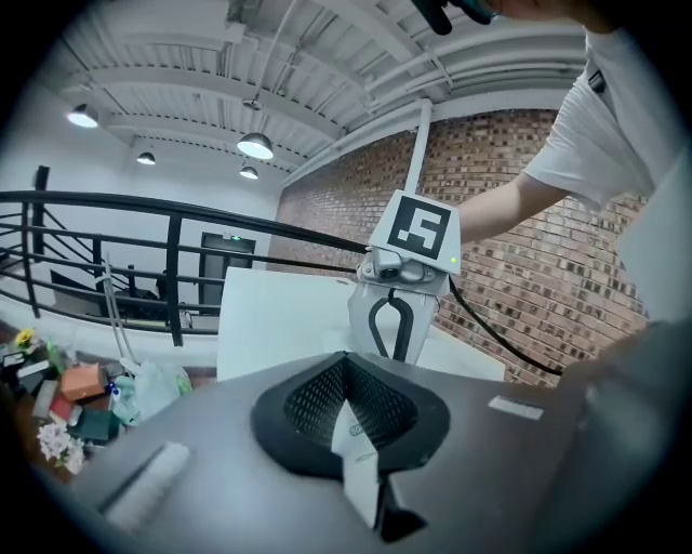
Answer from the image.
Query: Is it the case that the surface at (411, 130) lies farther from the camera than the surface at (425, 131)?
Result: yep
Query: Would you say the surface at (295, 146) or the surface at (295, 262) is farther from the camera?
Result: For the surface at (295, 146) versus the surface at (295, 262), the deeper object is the surface at (295, 146).
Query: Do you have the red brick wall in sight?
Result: yep
